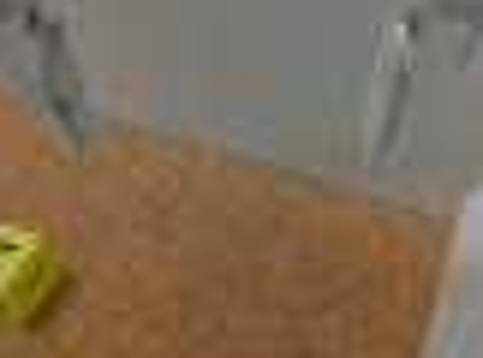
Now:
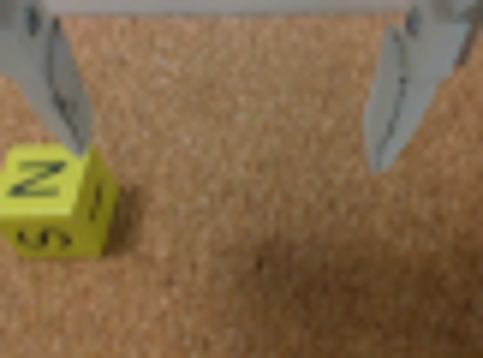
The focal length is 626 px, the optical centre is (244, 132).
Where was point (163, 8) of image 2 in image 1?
[161, 127]
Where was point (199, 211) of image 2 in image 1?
[112, 314]
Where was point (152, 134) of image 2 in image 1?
[104, 234]
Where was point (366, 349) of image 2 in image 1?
out of view
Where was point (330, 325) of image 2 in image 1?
out of view
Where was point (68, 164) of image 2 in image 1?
[19, 247]
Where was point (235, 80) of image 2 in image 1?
[189, 208]
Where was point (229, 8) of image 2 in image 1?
[212, 143]
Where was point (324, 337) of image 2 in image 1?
out of view
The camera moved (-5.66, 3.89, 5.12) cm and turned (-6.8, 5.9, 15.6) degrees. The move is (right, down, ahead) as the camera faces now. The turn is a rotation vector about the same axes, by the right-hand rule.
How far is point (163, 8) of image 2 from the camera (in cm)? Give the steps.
Match in image 1: (161, 127)
Lens distortion: small
Corrected for the turn = (161, 127) rotated by (6.8, -5.9, -15.6) degrees = (86, 84)
Parallax in x = 86 − 163 = -77 px
Pixels from centre = 86 − 244 = -158 px
Depth = (focal length × move right − pixels from centre × move ahead) / parallax = (626 × (-5.66) − (-158) × 5.12) / (-77) = (-3543.16 − (-808.96)) / (-77) = -2734.2 / (-77) = 35.5 cm
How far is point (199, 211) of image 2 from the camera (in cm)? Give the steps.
Match in image 1: (112, 314)
Lens distortion: small
Corrected for the turn = (112, 314) rotated by (6.8, -5.9, -15.6) degrees = (93, 277)
Parallax in x = 93 − 199 = -106 px
Pixels from centre = 93 − 244 = -151 px
Depth = (focal length × move right − pixels from centre × move ahead) / parallax = (626 × (-5.66) − (-151) × 5.12) / (-106) = (-3543.16 − (-773.12)) / (-106) = -2770.04 / (-106) = 26.1 cm
